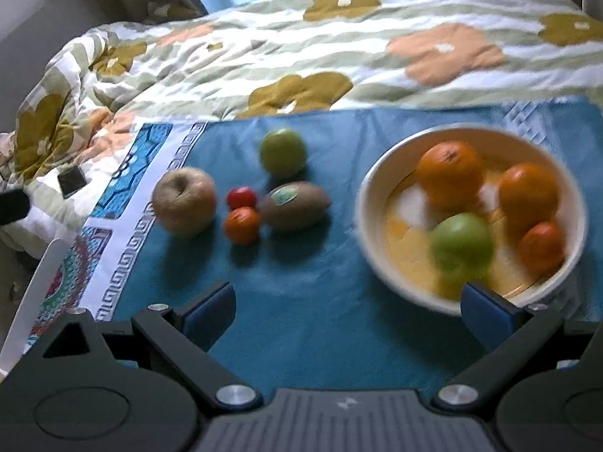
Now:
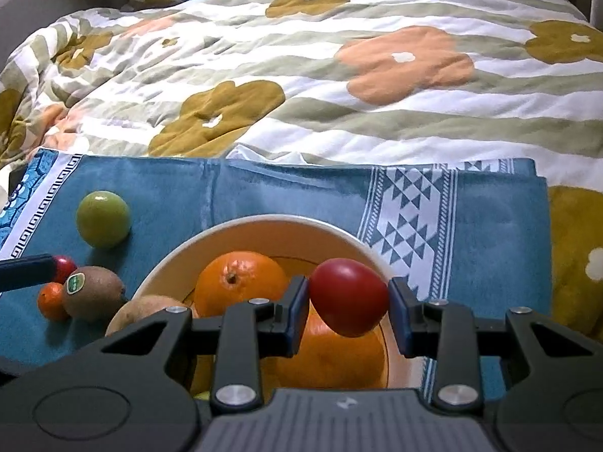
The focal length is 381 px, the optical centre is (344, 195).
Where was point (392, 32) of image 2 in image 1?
[430, 29]
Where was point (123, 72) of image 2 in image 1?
[170, 75]
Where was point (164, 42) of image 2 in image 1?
[208, 46]
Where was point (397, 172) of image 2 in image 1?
[508, 106]
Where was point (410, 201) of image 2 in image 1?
[523, 122]
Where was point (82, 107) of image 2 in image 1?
[131, 110]
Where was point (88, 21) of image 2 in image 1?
[115, 33]
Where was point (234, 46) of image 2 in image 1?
[282, 47]
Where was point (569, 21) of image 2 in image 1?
[569, 13]
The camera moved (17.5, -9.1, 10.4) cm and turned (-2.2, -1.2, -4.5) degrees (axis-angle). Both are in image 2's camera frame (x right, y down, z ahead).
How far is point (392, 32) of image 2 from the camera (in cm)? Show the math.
In image 1: (430, 29)
Lens distortion: too large to triangulate
Depth ~ 81.9 cm
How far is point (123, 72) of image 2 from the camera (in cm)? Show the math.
In image 1: (170, 75)
Lens distortion: too large to triangulate
Depth ~ 98.2 cm
